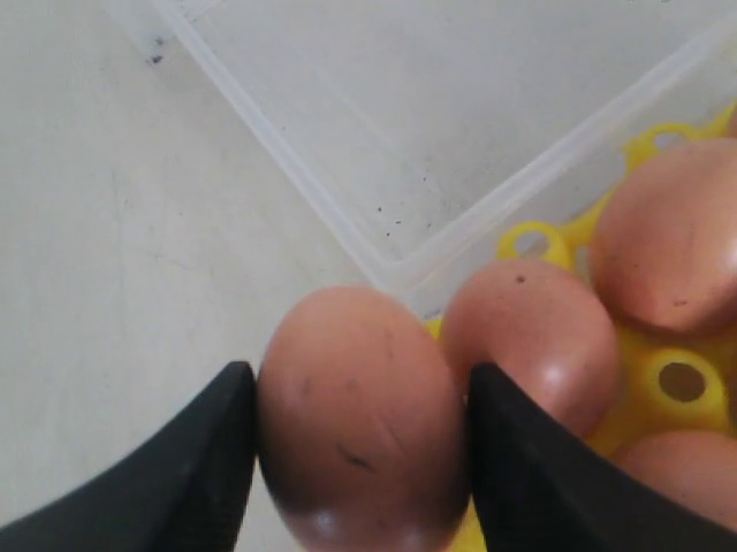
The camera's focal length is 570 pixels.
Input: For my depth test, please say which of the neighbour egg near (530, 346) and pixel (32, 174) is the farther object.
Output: pixel (32, 174)
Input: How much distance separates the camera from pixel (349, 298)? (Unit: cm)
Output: approx. 12.0 cm
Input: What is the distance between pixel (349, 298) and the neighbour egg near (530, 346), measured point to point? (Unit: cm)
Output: approx. 3.9 cm
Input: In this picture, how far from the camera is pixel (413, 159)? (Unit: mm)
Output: approx. 234 mm
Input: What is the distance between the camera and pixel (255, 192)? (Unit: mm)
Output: approx. 249 mm
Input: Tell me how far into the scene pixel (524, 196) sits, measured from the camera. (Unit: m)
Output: approx. 0.213 m
